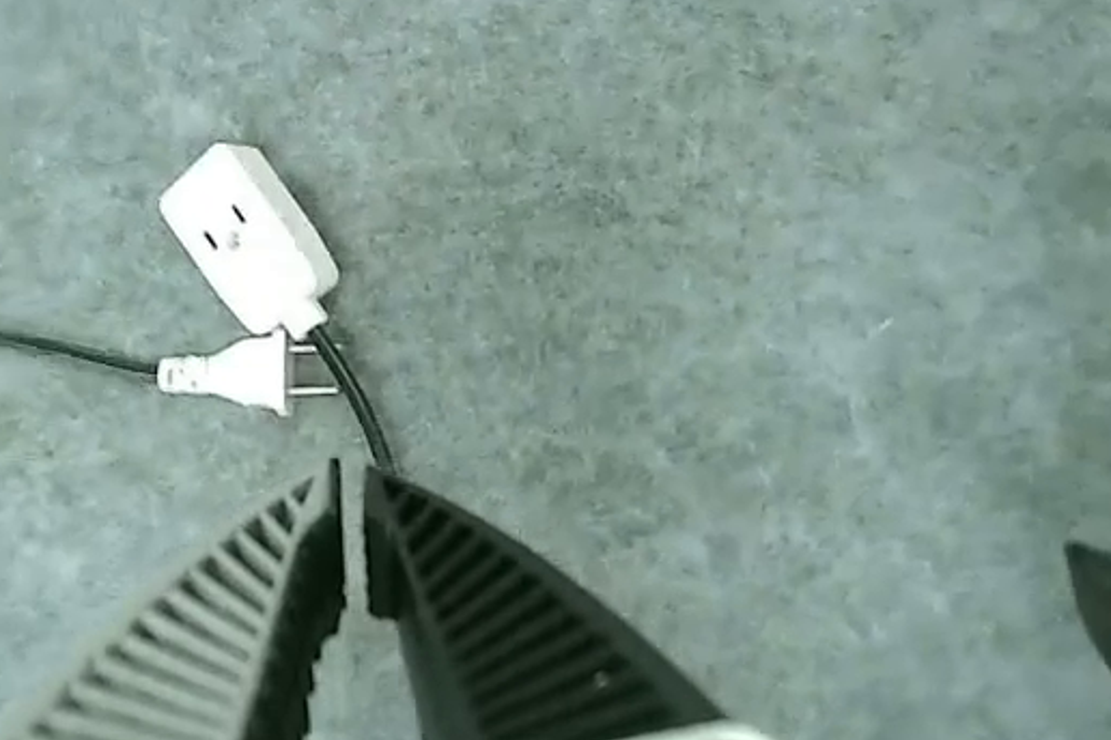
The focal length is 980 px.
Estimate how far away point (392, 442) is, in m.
0.258
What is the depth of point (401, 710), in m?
0.253
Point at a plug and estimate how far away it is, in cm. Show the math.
Pixel: (231, 211)
Endpoints: (196, 162), (312, 328)
Apparent size = √((312 - 196)² + (328 - 162)²) = 203 px
Actual size ≈ 5.2 cm
Depth = focal length · actual size / apparent size = 980 · 5.2 / 203 = 25.1 cm
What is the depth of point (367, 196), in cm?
25.7
